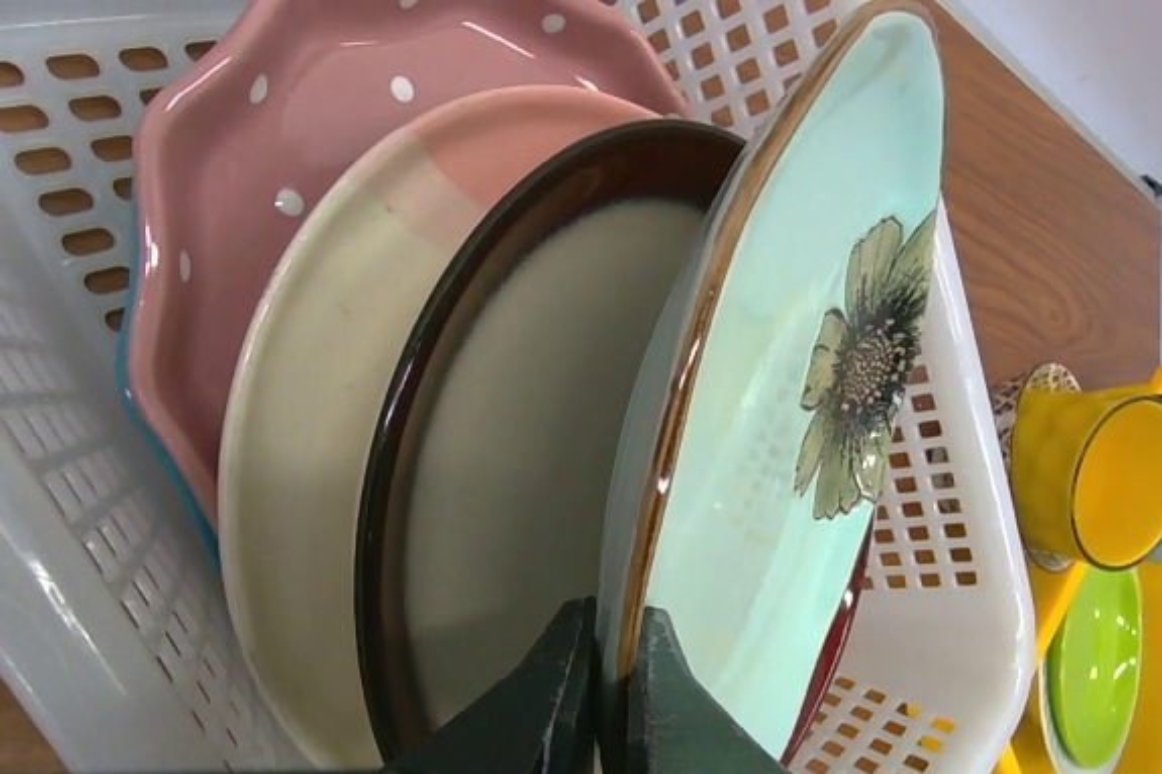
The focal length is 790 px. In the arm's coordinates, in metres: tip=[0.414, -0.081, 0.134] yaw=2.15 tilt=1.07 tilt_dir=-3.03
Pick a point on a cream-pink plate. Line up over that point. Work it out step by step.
Cream-pink plate: pixel (283, 425)
Spot straight below the gripper: (527, 609)
Offset right in the picture ~ -0.046 m
Offset up in the picture ~ 0.037 m
Picture right, in the arm's axes = (cos(yaw), sin(yaw)) = (cos(2.15), sin(2.15)) = (-0.547, 0.837)
Picture up, in the arm's axes = (-sin(yaw), cos(yaw)) = (-0.837, -0.547)
Move = offset right * picture right + offset up * picture up = -0.046 * (-0.547, 0.837) + 0.037 * (-0.837, -0.547) = (-0.006, -0.059) m
Goal = tip + move = (0.414, -0.081) + (-0.006, -0.059) = (0.408, -0.140) m
Length of the move = sqrt((-0.006)**2 + (-0.059)**2) = 0.059 m
Lined up to begin with (within 0.02 m)? 0.059 >= 0.02, so no
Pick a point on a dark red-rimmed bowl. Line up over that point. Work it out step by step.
Dark red-rimmed bowl: pixel (506, 445)
Spot straight below the gripper: (527, 609)
Offset right in the picture ~ -0.007 m
Offset up in the picture ~ 0.035 m
Picture right, in the arm's axes = (cos(yaw), sin(yaw)) = (cos(2.15), sin(2.15)) = (-0.547, 0.837)
Picture up, in the arm's axes = (-sin(yaw), cos(yaw)) = (-0.837, -0.547)
Move = offset right * picture right + offset up * picture up = -0.007 * (-0.547, 0.837) + 0.035 * (-0.837, -0.547) = (-0.025, -0.025) m
Goal = tip + move = (0.414, -0.081) + (-0.025, -0.025) = (0.389, -0.106) m
Length of the move = sqrt((-0.025)**2 + (-0.025)**2) = 0.035 m
Lined up to begin with (within 0.02 m)? 0.035 >= 0.02, so no
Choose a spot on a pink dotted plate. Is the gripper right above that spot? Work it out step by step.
Pink dotted plate: pixel (304, 142)
Spot straight below the gripper: (527, 609)
Offset right in the picture ~ -0.038 m
Offset up in the picture ~ 0.108 m
Picture right, in the arm's axes = (cos(yaw), sin(yaw)) = (cos(2.15), sin(2.15)) = (-0.547, 0.837)
Picture up, in the arm's axes = (-sin(yaw), cos(yaw)) = (-0.837, -0.547)
Move = offset right * picture right + offset up * picture up = -0.038 * (-0.547, 0.837) + 0.108 * (-0.837, -0.547) = (-0.070, -0.091) m
Goal = tip + move = (0.414, -0.081) + (-0.070, -0.091) = (0.344, -0.172) m
Length of the move = sqrt((-0.070)**2 + (-0.091)**2) = 0.115 m
Lined up (within 0.02 m)? 0.115 >= 0.02, so no
